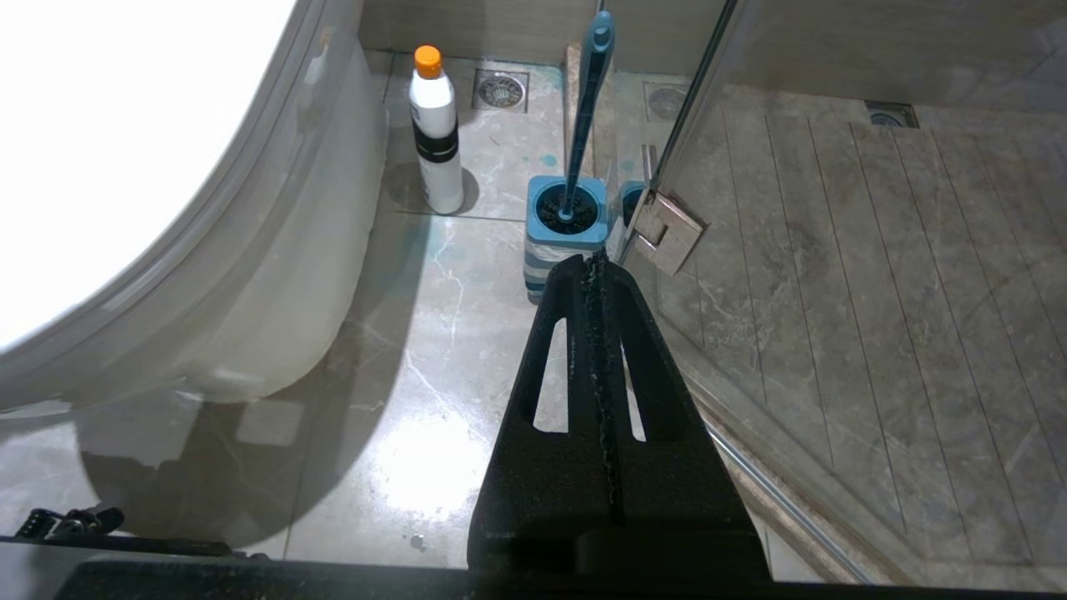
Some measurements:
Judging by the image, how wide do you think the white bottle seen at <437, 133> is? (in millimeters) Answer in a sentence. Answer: The real width of the white bottle seen at <437, 133> is roughly 53 mm.
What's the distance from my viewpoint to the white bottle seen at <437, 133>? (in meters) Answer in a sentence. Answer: The z-distance from the camera to the white bottle seen at <437, 133> is 0.645 m.
